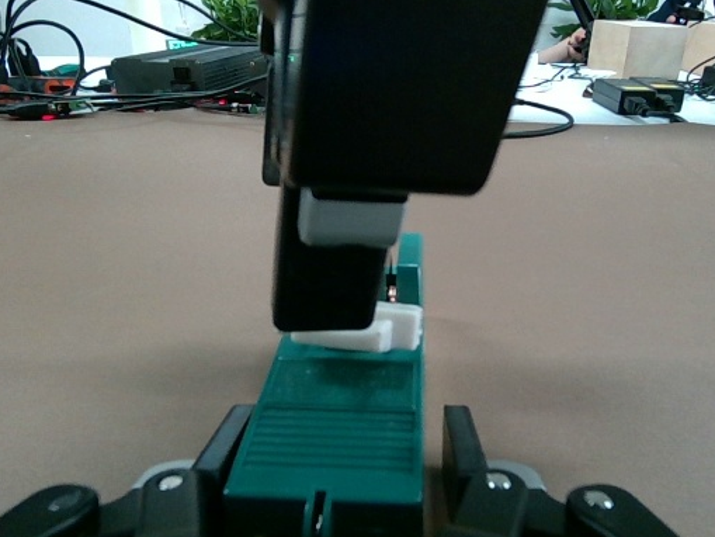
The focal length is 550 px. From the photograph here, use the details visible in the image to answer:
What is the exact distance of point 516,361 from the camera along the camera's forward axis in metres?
0.204

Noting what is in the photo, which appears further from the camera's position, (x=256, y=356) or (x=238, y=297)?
(x=238, y=297)

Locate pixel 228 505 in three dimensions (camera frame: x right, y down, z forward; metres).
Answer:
(-0.028, 0.051, 0.121)

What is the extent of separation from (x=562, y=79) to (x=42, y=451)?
96.7 centimetres

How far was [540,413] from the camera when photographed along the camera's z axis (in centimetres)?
17.8

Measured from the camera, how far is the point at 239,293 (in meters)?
0.259

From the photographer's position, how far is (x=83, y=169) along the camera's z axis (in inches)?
17.59

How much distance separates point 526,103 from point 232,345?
56.6 cm

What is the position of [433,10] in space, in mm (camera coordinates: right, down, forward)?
(12, -41, 85)

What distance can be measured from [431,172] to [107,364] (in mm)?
164

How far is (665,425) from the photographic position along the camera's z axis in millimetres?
171

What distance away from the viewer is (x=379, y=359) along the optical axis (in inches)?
6.15

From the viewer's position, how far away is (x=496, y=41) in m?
0.088

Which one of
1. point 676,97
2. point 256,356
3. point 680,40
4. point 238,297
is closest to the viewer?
point 256,356

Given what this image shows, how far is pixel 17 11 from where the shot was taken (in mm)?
713

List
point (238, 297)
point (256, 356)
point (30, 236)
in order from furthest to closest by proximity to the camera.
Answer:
1. point (30, 236)
2. point (238, 297)
3. point (256, 356)

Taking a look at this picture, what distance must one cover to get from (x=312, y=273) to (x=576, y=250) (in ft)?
0.677

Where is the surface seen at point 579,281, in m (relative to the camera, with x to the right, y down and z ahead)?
(0.108, 0.007, 0.259)

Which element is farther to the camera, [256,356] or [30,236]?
[30,236]

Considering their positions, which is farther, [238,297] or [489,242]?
[489,242]

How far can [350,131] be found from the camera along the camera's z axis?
94 millimetres

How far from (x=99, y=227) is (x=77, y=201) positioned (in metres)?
0.058

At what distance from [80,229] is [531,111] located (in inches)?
19.98
